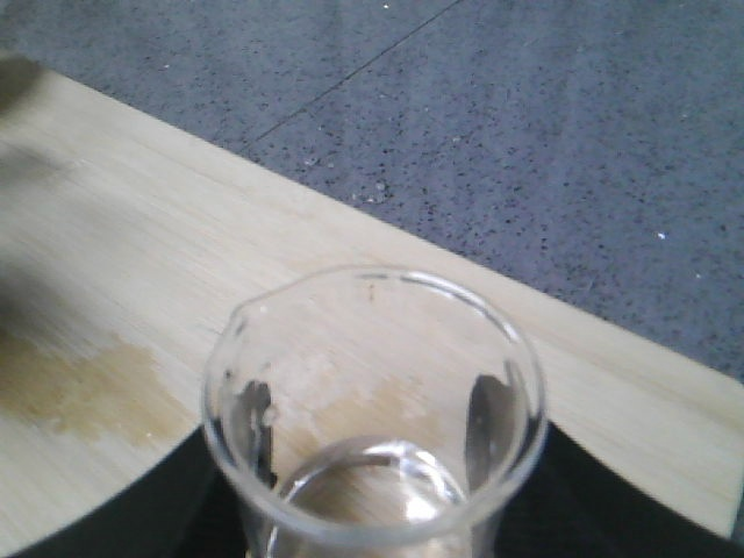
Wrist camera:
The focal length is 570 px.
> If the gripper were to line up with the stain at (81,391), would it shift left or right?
left
